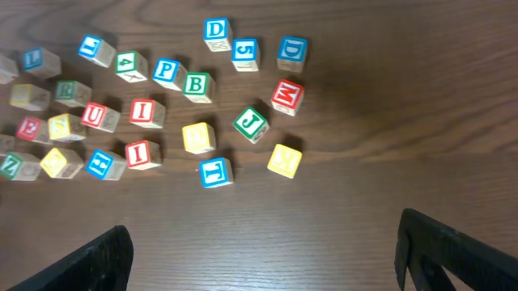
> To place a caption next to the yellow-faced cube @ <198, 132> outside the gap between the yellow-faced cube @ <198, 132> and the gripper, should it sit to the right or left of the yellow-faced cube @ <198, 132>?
Left
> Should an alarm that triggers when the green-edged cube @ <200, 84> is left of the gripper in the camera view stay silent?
No
